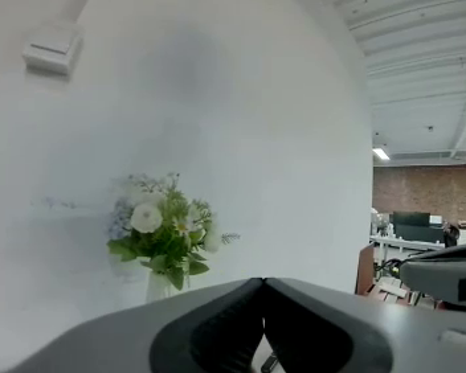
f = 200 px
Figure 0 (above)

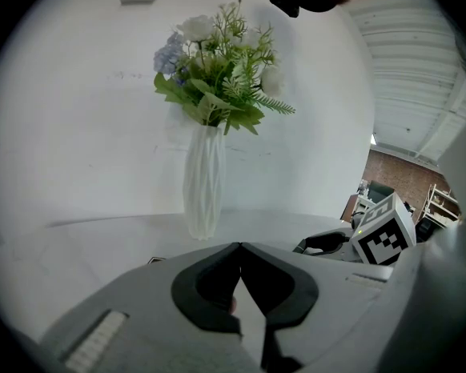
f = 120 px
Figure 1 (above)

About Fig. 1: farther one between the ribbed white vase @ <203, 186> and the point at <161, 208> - the point at <161, 208>
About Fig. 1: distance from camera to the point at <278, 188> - 0.41 m
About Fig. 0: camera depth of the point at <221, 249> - 0.51 m
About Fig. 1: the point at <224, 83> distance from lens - 0.10 m
